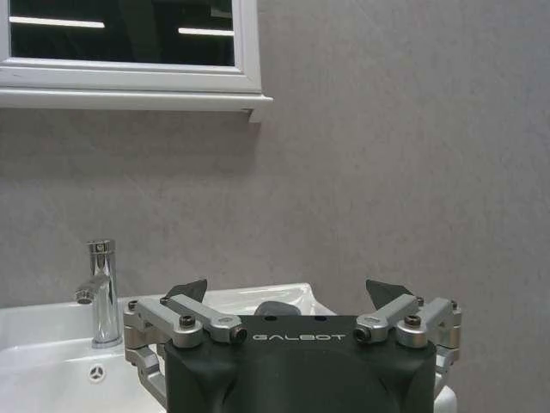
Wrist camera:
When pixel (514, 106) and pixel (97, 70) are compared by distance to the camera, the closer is pixel (97, 70).
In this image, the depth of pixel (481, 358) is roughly 829 mm.
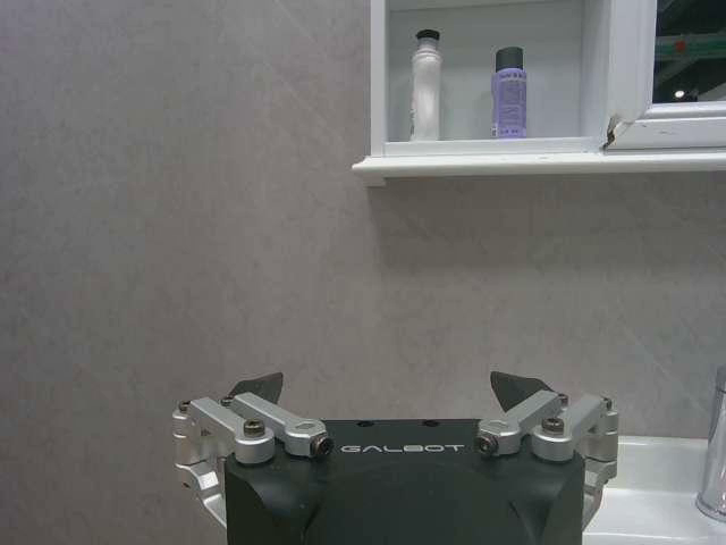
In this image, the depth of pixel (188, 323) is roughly 713 mm.
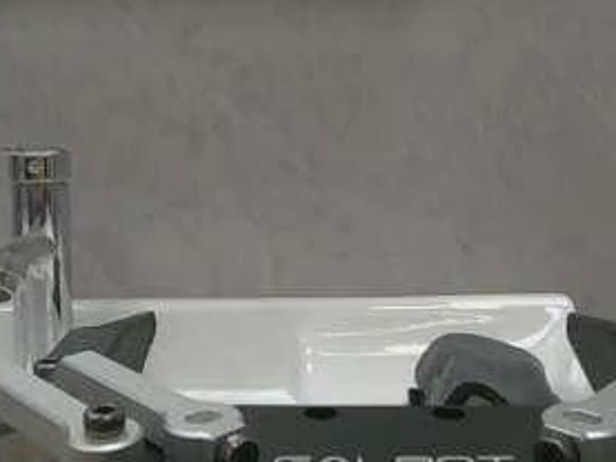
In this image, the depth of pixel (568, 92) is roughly 707 mm.
